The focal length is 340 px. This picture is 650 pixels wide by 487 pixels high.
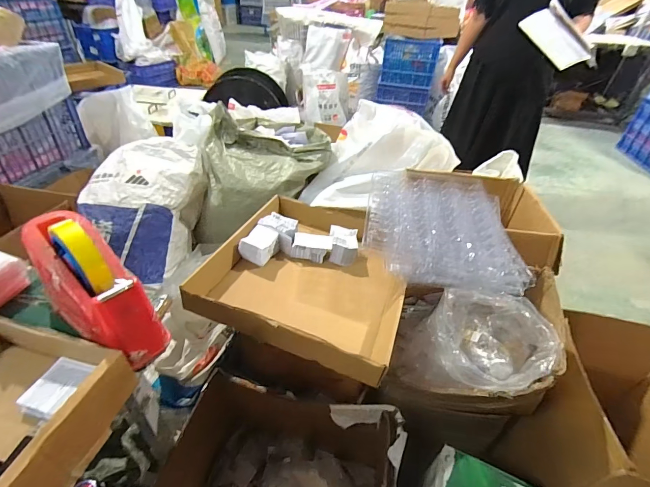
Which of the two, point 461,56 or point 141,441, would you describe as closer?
point 141,441

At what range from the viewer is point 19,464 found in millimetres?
240

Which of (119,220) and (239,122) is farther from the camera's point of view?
(239,122)

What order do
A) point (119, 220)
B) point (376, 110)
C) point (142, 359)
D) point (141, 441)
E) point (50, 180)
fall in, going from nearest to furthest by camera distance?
point (142, 359) < point (141, 441) < point (119, 220) < point (376, 110) < point (50, 180)

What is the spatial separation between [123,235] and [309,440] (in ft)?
2.68

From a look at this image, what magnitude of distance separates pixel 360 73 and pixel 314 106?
467mm

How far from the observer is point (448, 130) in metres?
2.03

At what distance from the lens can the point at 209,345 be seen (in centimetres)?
75.8

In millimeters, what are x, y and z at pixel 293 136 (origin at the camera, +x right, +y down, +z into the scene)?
(-137, -448, 1416)

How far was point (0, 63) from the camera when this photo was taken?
106.0 centimetres

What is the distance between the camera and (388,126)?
1176 mm

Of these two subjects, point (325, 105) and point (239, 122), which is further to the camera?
point (325, 105)

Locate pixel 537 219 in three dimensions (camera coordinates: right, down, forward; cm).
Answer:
(56.1, -6.4, 91.7)

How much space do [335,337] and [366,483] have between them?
0.52m

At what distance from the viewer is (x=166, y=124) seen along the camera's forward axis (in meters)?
1.81

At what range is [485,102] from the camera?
1810 mm

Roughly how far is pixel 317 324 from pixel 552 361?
0.41m

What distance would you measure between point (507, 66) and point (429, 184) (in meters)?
1.32

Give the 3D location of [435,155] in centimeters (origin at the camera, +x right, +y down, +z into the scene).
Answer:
(39.8, -32.1, 124.3)

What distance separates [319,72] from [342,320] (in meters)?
2.25

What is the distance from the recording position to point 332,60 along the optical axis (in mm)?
2626

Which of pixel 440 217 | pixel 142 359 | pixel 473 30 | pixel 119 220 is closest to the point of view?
pixel 142 359

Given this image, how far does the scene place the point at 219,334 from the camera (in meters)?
0.77
